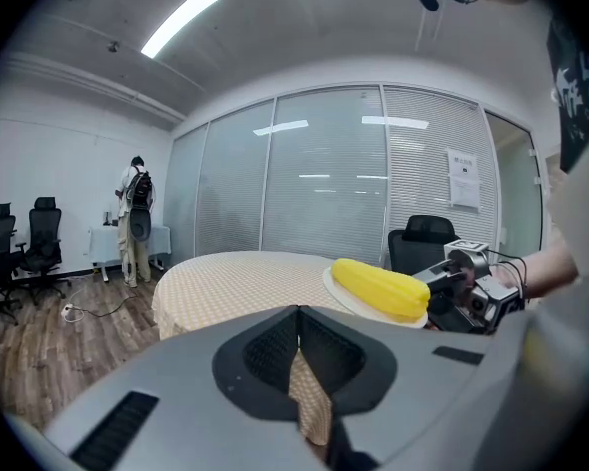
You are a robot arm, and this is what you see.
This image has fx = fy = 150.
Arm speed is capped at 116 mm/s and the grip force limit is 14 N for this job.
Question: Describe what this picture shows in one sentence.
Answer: In a room with glass partitions, a yellow corn cob sits on a white plate on a cloth-covered table, with a gripper in the foreground, another gripping device at the right, and a person wearing a backpack standing in the background.

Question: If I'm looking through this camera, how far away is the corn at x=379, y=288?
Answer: about 0.5 ft

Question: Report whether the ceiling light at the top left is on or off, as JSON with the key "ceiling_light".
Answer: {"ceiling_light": "on"}

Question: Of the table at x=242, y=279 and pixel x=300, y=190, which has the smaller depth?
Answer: the table at x=242, y=279

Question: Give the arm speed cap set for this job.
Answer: The arm speed is capped at 116 mm/s.

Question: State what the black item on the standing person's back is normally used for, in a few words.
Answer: Carrying belongings

